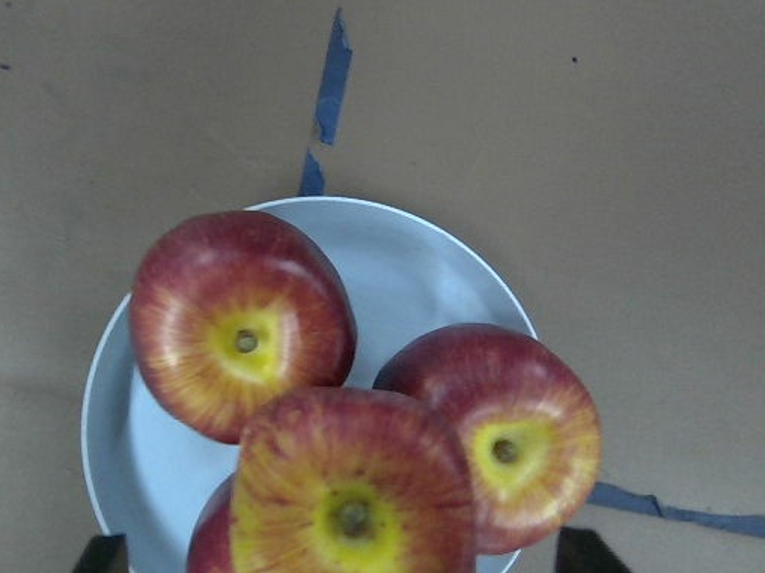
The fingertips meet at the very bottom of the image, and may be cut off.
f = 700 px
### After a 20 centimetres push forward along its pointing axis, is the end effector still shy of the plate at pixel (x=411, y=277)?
no

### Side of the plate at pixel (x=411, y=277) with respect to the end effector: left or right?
Should be right.

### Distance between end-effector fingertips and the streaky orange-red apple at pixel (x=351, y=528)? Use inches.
I estimate 0.2 inches.

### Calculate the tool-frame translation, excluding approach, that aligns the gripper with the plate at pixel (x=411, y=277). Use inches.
The gripper should go 1.5 inches to the right and 2.1 inches up.

